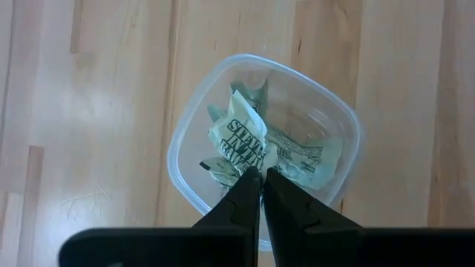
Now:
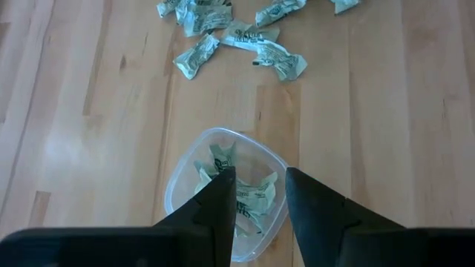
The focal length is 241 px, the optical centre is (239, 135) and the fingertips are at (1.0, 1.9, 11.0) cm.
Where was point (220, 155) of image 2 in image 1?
[246, 98]
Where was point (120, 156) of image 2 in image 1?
[118, 103]
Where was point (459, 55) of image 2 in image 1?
out of view
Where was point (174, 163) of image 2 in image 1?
[180, 111]
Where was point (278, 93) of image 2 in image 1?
[328, 12]
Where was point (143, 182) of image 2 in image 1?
[147, 136]
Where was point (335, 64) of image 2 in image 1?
out of view
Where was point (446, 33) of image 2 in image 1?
out of view
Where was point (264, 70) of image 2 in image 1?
out of view
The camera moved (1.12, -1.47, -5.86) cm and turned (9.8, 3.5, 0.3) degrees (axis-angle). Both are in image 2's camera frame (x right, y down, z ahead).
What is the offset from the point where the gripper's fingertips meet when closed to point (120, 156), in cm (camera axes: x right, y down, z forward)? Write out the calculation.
Match in image 1: (118, 103)
Lens distortion: small
Corrected for the turn = (118, 103) rotated by (-9.8, -3.5, -0.3) degrees = (100, 145)
Shift in x = 100 − 120 = -20 px
Pixels from centre = 100 − 239 = -139 px
Depth = (focal length × move right − pixels from centre × move ahead) / shift = (241 × 1.12 − (-139) × (-5.86)) / (-20) = (269.92 − 814.54) / (-20) = -544.62 / (-20) = 27.2 cm
Right of the camera = (x − centre x) × depth / focal length = (120 − 239) × 27.2 / 241 = -13.4 cm
Down from the camera = (y − centre y) × depth / focal length = (156 − 135) × 27.2 / 241 = 2.4 cm
From the fingertips = (right, down, depth) − fingertips = (-13.4, 2.4, 27.2) − (1.0, 1.9, 11.0) = (-14.4, 0.5, 16.2) cm
Would the fingertips close on that exact spot? no
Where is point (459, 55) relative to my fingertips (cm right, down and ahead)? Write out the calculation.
Match in image 1: out of view, so can't triangulate
Estimated depth ≈ 20.1 cm
Right of the camera ≈ 18.5 cm
Down from the camera ≈ -6.8 cm
From the fingertips = (right, down, depth) − fingertips = (18.5, -6.8, 20.1) − (1.0, 1.9, 11.0) = (17.5, -8.7, 9.1) cm
Would the fingertips close on that exact spot? no
